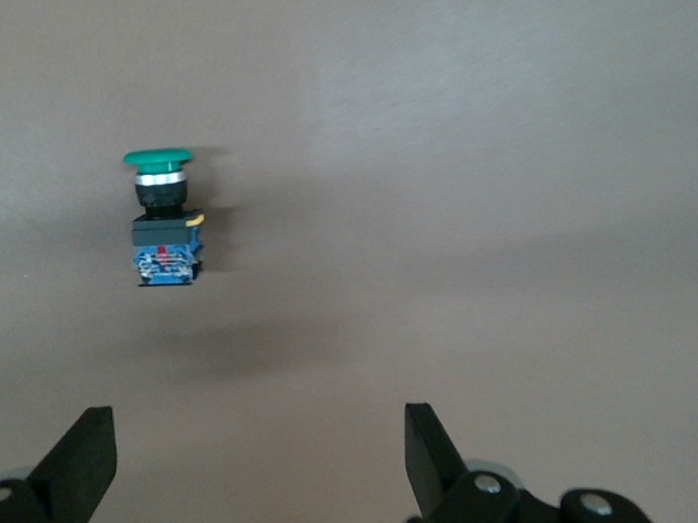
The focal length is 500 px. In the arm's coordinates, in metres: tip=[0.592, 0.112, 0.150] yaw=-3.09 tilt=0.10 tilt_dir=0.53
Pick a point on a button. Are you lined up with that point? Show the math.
Button: pixel (163, 228)
Where the gripper would land: (293, 293)
Offset right in the image ≈ -0.068 m
Offset up in the image ≈ 0.045 m
Image right, in the arm's axes = (cos(yaw), sin(yaw)) = (cos(-3.09), sin(-3.09)) = (-0.999, -0.052)
Image up, in the arm's axes = (-sin(yaw), cos(yaw)) = (0.052, -0.999)
Move = offset right × image right + offset up × image up = -0.068 × (-0.999, -0.052) + 0.045 × (0.052, -0.999) = (0.070, -0.041) m
New position = tip + move = (0.592, 0.112) + (0.070, -0.041) = (0.662, 0.071) m
Distance to move = √(0.070² + (-0.041)²) = 0.081 m
Lined up (within 0.02 m)? 0.081 ≥ 0.02, so no
